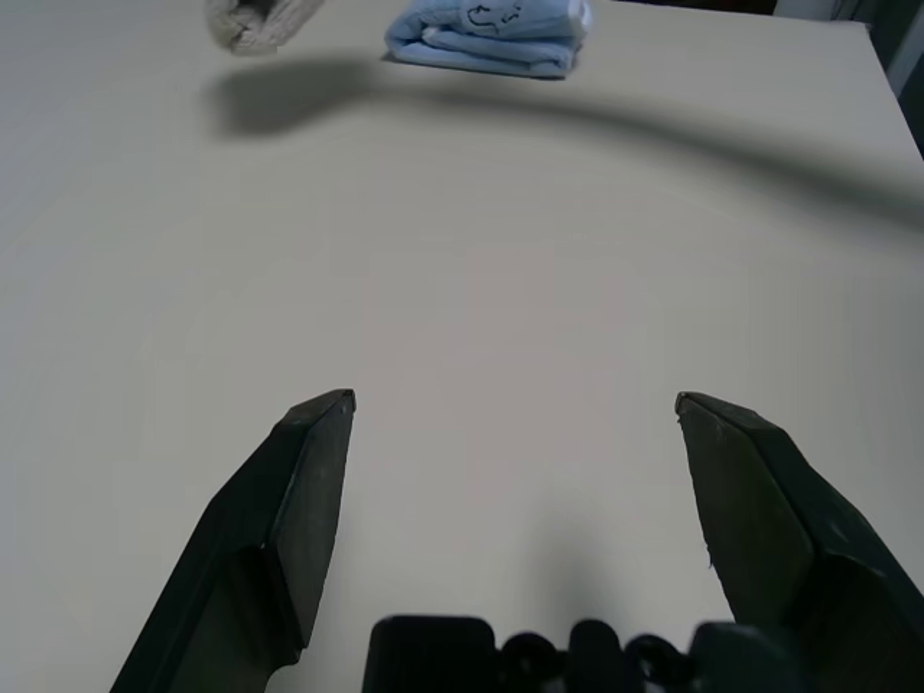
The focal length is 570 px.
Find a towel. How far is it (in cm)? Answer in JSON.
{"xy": [506, 36], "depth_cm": 47.1}
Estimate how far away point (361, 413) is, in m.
0.219
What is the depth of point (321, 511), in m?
0.097
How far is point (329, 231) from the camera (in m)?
0.308
